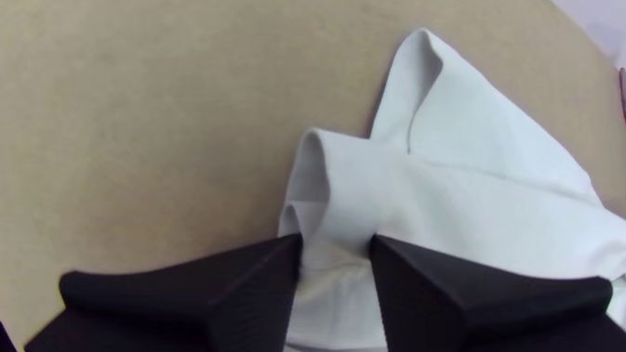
In the actual world, pixel column 185, row 3 is how far from pixel column 597, row 142? Answer: Roughly 45.6 cm
From where the camera sits, does pixel column 597, row 142 lie nearer than pixel column 185, row 3? Answer: No
Which is at less depth: pixel column 149, row 225 or pixel column 286, row 182? Answer: Pixel column 149, row 225
Depth estimate for pixel column 269, row 182, please. Answer: Roughly 13.2 cm
Given pixel column 151, row 188 and pixel column 285, row 170, return the one farther from the camera. Answer: Pixel column 285, row 170
So how far is pixel column 286, row 182 from pixel column 269, row 182? Answer: Roughly 0.8 cm
